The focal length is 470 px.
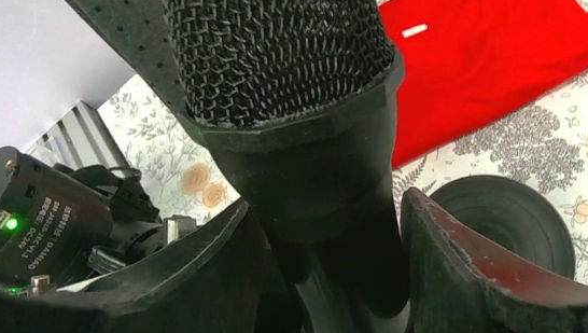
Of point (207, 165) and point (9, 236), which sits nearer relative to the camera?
point (9, 236)

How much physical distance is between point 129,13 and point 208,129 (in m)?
0.330

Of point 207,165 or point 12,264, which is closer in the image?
point 12,264

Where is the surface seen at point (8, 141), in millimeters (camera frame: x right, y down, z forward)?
(-414, -37, 711)

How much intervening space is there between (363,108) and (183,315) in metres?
0.047

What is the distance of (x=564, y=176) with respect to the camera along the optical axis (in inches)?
13.57

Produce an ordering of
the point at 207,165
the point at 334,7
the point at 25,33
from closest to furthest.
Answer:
the point at 334,7
the point at 207,165
the point at 25,33

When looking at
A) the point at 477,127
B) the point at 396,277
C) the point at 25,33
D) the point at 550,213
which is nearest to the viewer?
the point at 396,277

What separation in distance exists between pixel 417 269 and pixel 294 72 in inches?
2.42

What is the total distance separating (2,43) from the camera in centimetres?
63.1

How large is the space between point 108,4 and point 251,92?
12.87 inches

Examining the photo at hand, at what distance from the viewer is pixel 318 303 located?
128mm

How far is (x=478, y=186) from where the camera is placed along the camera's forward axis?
0.338m

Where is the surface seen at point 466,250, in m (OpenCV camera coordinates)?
(0.034, 0.017, 0.090)

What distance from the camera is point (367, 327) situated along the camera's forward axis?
131 mm

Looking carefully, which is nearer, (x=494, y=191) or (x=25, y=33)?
(x=494, y=191)

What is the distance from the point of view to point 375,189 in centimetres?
10.7

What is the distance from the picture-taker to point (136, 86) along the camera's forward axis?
2.245ft

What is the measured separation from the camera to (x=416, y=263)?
11.8cm

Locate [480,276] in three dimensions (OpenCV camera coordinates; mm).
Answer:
(31, 18, 76)

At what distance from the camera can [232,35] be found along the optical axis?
0.083 m

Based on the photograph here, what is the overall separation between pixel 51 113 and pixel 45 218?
22.68 inches

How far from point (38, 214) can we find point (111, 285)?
0.497ft
